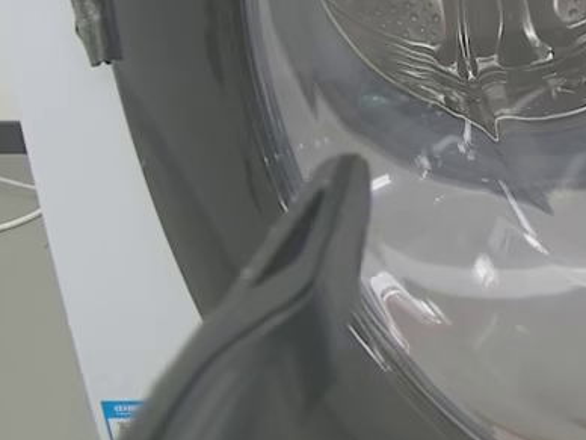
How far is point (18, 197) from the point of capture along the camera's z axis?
111.9cm

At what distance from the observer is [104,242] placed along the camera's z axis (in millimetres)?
536

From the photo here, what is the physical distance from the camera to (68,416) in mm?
816

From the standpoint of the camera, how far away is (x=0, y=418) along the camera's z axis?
827mm

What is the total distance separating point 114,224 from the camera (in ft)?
1.728

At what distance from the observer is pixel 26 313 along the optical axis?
94.4cm

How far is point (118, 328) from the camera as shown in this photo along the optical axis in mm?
580

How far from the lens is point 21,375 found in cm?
86.9
